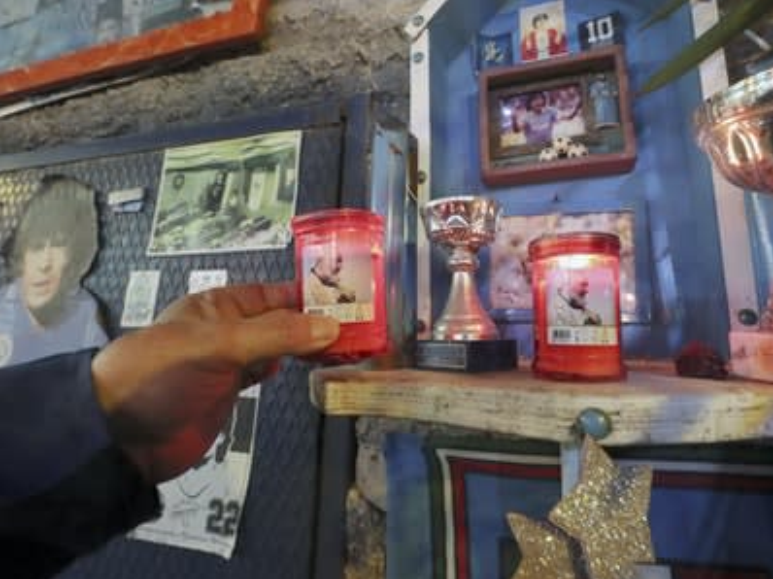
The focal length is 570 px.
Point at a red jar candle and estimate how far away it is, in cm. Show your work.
Position in the image: (344, 278)
Edges: (331, 208), (360, 358)
Apparent span = sqrt((360 - 331)^2 + (358 - 208)^2) = 153 px
Actual span: about 12.1 cm
Distance = focal length * actual span / apparent span = 570 * 12.1 / 153 = 45.1 cm
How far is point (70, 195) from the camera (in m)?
0.891
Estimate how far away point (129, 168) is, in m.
0.856
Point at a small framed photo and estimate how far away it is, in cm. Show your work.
Position in the image: (556, 119)
Edges: (480, 140), (630, 100)
Apparent span = sqrt((630 - 480)^2 + (140 - 100)^2) = 155 px
Actual span: about 17.0 cm
Distance = focal length * actual span / apparent span = 570 * 17.0 / 155 = 62.5 cm
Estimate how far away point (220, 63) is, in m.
0.904
